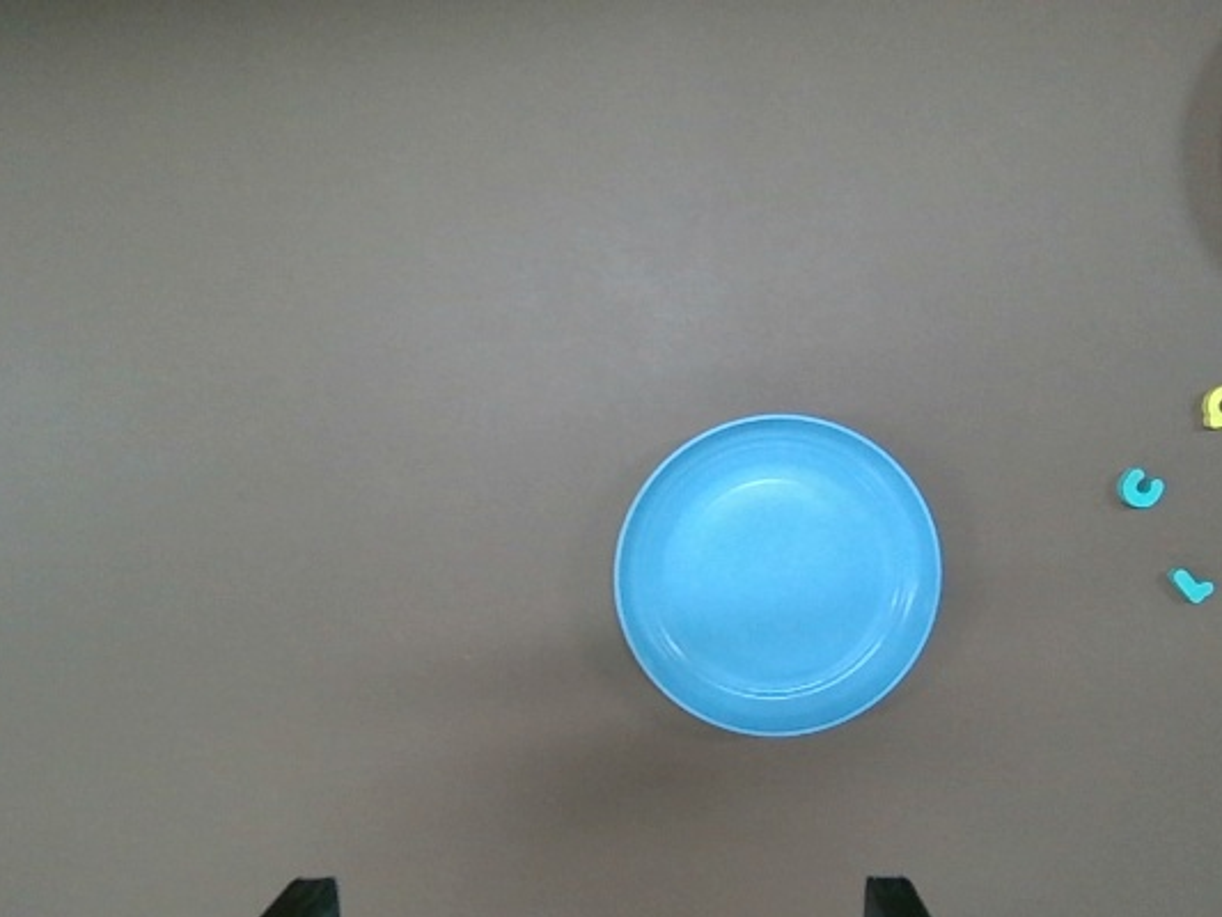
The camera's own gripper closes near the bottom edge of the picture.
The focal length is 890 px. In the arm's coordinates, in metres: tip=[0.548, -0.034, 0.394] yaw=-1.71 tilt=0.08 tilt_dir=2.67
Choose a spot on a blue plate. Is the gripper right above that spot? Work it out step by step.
Blue plate: at (778, 571)
Where the gripper would land: (660, 557)
Offset right in the image ≈ 0.073 m
Offset up in the image ≈ -0.011 m
Image right, in the arm's axes = (cos(yaw), sin(yaw)) = (cos(-1.71), sin(-1.71)) = (-0.139, -0.990)
Image up, in the arm's axes = (-sin(yaw), cos(yaw)) = (0.990, -0.139)
Move = offset right * image right + offset up * image up = 0.073 * (-0.139, -0.990) + (-0.011) * (0.990, -0.139) = (-0.021, -0.071) m
New position = tip + move = (0.548, -0.034) + (-0.021, -0.071) = (0.527, -0.105) m
Length of the move = sqrt((-0.021)^2 + (-0.071)^2) = 0.074 m
Lined up (within 0.02 m)? 0.074 >= 0.02, so no
